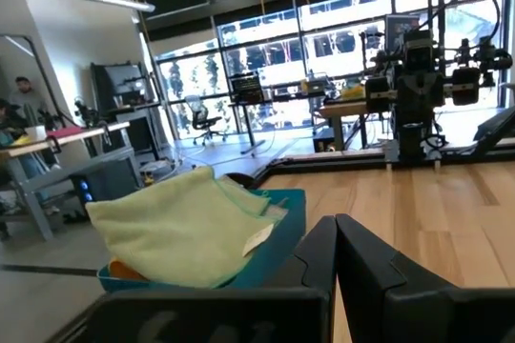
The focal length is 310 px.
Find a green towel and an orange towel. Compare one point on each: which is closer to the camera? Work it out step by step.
Green towel: at (178, 229), depth: about 40.5 cm
Orange towel: at (125, 272), depth: about 36.6 cm
Depths: 36.6 < 40.5
Answer: orange towel
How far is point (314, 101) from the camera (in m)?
4.12
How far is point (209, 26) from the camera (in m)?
4.29
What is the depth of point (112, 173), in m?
3.18
